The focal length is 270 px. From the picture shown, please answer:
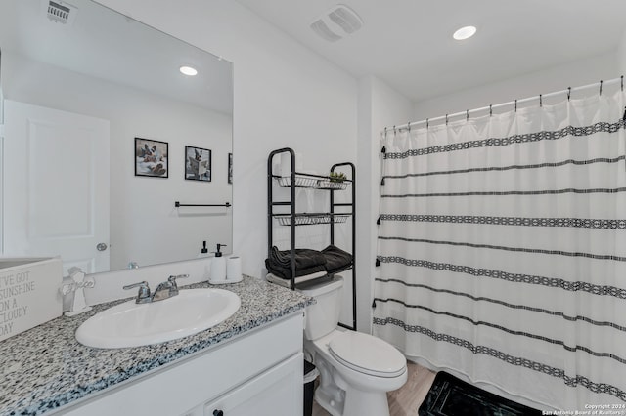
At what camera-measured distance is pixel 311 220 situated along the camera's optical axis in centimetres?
189

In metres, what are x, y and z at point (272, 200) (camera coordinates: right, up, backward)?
(-0.25, 0.05, -1.66)

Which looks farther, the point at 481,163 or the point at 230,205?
the point at 481,163

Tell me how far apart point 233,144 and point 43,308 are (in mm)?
1001

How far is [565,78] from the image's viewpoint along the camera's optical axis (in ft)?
6.82

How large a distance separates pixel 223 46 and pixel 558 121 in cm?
201

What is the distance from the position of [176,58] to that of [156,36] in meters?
0.11

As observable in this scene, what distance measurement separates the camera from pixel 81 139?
41.3 inches

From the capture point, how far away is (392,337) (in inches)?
88.5

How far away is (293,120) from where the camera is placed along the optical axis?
179 cm

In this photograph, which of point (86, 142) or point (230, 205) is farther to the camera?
point (230, 205)

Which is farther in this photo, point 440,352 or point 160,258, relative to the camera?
point 440,352

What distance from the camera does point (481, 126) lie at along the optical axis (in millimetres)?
1898

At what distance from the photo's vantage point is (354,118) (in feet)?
7.49

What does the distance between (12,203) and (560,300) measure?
2.67 meters

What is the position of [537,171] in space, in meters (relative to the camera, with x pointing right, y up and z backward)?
(1.40, 0.23, -1.68)

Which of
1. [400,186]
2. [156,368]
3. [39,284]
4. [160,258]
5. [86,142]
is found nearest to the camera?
[156,368]

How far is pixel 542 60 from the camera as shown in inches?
79.8

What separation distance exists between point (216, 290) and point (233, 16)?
1.46m

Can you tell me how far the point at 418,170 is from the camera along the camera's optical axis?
7.03 ft

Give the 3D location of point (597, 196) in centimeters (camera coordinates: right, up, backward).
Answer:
(158, 6, -149)

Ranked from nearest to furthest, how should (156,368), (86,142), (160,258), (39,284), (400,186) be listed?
1. (156,368)
2. (39,284)
3. (86,142)
4. (160,258)
5. (400,186)

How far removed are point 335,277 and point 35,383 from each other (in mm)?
1385
